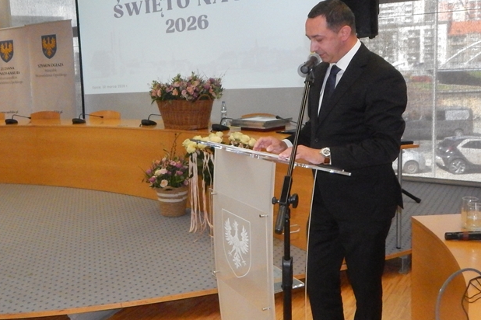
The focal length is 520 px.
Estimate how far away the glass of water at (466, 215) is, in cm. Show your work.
Edges: (470, 196), (464, 231)
Real size ≈ 16.0 cm
Size in pixels = √((470 - 464)² + (231 - 196)²) = 36 px
Distance from the camera = focal length × real size / size in pixels = 520 × 16.0 / 36 = 231.1 cm
